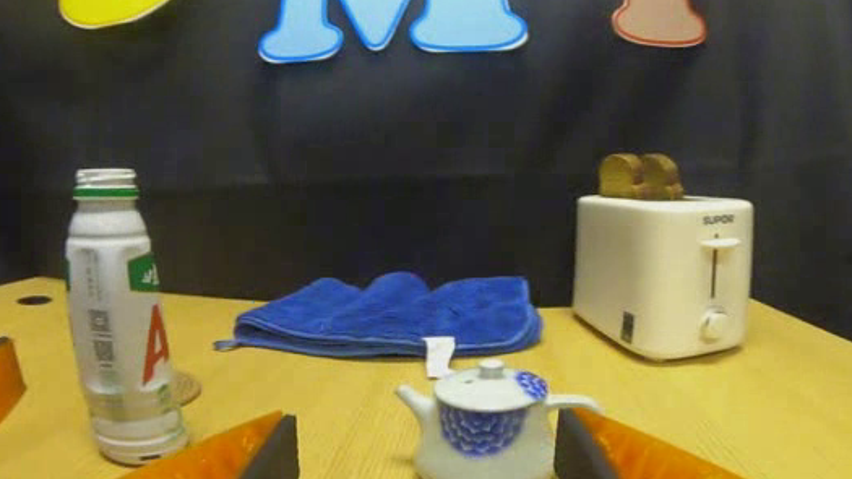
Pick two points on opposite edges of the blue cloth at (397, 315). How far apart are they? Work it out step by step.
Physical size: about 31.9 cm
Opposite edges: (242, 315), (537, 315)
Size in pixels = 537 - 242 = 295 px
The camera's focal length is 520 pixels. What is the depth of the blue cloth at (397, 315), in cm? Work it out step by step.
Distance = focal length * physical size / size in pixels = 520 * 31.9 / 295 = 56.2 cm
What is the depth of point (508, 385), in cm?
24.5
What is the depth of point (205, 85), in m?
0.693
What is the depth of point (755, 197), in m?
0.642
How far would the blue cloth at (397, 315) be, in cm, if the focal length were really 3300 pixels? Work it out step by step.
Distance = focal length * physical size / size in pixels = 3300 * 31.9 / 295 = 356.8 cm
